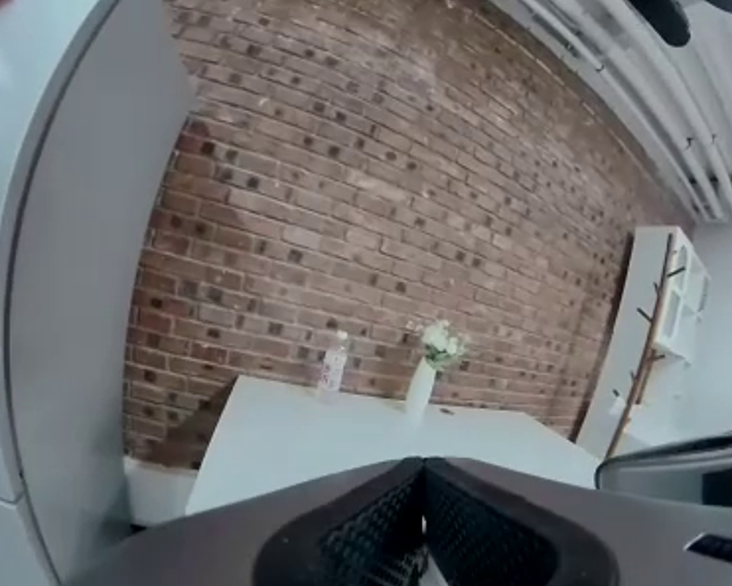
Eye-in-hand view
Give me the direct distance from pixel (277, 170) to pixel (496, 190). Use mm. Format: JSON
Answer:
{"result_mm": 798}
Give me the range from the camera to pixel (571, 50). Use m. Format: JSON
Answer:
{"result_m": 1.015}
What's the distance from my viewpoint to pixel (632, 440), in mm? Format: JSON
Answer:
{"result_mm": 972}
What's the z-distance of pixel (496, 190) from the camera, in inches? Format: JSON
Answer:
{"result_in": 42.0}
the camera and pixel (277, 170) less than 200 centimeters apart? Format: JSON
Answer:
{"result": true}
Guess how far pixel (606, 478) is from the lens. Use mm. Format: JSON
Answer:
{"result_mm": 113}
